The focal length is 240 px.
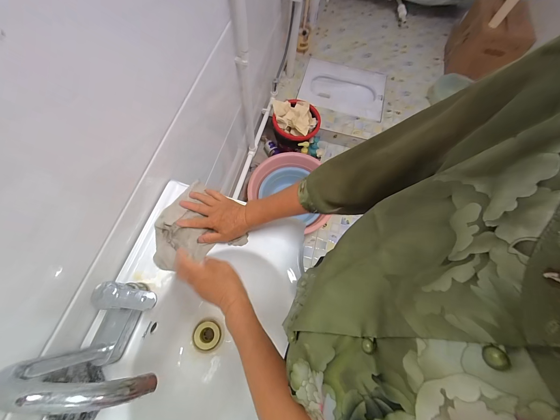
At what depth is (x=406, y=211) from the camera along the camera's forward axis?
20.9 centimetres

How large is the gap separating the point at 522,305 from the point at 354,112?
1539 mm

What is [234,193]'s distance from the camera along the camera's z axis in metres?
1.273

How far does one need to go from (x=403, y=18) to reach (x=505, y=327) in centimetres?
224.7

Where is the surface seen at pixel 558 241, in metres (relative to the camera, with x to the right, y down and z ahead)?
(0.147, 0.017, 0.126)

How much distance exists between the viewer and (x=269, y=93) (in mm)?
1321

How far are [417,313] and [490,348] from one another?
0.041 metres

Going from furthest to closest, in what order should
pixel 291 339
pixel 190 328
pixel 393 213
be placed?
pixel 190 328
pixel 291 339
pixel 393 213

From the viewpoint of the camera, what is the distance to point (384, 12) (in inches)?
68.01

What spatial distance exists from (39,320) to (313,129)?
47.16 inches

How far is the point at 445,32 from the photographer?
1666 millimetres

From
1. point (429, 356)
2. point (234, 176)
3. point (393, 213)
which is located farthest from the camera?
point (234, 176)

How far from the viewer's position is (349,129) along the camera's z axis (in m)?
1.421

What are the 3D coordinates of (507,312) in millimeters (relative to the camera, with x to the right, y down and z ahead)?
(128, 58, 134)

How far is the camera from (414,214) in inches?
8.03

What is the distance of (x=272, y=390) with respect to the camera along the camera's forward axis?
27.6 cm

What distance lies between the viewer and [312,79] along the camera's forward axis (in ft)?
5.134

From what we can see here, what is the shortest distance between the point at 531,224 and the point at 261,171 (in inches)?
46.50

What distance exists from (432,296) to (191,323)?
57.6 centimetres

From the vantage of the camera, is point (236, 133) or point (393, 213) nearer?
point (393, 213)

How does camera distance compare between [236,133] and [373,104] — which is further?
[373,104]

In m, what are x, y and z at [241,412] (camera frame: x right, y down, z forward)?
(-0.081, 0.416, 0.490)
